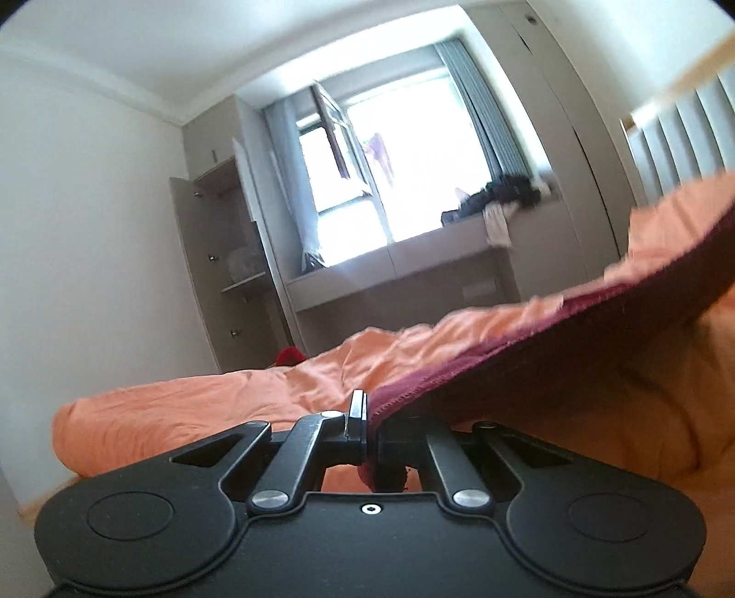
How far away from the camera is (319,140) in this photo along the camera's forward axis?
264.2cm

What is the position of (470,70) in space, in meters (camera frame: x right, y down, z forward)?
(0.774, -1.965, 2.123)

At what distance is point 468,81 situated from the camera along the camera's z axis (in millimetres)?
2152

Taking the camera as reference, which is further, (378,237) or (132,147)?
(378,237)

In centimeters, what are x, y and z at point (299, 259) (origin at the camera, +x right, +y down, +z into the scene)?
(-53.8, -43.5, 246.3)

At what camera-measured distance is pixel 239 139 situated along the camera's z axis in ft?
6.96

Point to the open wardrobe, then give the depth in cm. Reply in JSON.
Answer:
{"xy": [220, 257], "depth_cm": 239.0}

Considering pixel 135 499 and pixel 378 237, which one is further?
pixel 378 237

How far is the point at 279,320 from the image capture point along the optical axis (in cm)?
278.5

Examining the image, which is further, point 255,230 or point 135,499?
point 255,230

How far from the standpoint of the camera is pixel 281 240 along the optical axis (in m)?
2.29

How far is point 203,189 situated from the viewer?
234.2cm

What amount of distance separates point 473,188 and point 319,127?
140.2 cm

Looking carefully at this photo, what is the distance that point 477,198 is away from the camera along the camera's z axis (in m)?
1.94

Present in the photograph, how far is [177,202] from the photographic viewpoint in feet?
6.70

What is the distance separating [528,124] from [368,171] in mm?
1337

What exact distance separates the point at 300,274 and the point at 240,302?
54.0cm

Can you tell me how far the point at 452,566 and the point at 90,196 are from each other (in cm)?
215.1
